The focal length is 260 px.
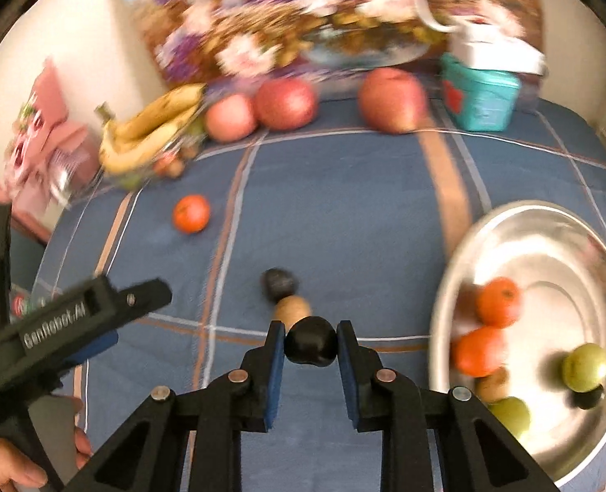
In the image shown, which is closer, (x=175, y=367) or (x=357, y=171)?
(x=175, y=367)

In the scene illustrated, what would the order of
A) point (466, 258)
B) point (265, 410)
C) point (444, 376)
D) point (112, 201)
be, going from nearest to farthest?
1. point (265, 410)
2. point (444, 376)
3. point (466, 258)
4. point (112, 201)

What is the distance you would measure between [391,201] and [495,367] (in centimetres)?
15.2

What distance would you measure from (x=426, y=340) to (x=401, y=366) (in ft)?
0.082

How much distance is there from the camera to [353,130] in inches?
10.39

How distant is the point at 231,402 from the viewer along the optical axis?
2.48 inches

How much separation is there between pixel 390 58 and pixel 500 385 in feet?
1.175

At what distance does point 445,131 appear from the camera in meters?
0.234

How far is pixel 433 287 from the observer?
164mm

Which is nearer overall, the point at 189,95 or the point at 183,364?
the point at 183,364

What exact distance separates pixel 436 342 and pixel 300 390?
0.096 m

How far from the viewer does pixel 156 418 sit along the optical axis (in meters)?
0.051

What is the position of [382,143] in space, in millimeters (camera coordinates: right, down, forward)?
(82, -109, 241)

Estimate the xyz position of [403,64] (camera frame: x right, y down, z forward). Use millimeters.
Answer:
(128, -239, 248)

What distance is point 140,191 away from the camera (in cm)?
32.6

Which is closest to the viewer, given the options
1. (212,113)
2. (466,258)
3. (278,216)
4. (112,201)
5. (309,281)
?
(466,258)

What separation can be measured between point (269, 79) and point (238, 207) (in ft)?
0.660

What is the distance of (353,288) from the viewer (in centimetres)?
18.0

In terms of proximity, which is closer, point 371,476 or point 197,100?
point 371,476

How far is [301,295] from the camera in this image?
0.616ft

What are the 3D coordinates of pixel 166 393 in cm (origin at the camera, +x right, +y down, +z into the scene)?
(-4.4, 4.5, 6.1)

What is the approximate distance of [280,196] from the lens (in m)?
0.239

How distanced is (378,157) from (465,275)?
142mm
